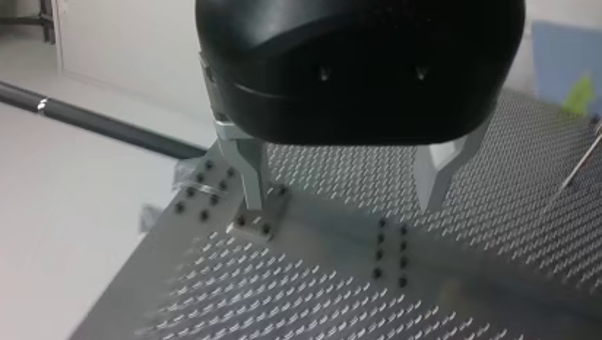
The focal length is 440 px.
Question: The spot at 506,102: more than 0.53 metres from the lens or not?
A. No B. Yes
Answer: B.

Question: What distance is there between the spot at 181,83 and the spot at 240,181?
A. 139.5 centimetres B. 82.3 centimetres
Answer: A.

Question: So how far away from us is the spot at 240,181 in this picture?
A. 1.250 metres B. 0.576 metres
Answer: B.

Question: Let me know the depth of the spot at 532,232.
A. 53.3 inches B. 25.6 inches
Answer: B.

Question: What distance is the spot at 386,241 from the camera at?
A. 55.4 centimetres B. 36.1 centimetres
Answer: A.

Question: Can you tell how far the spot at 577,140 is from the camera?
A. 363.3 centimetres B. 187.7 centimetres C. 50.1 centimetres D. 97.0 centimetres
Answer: D.

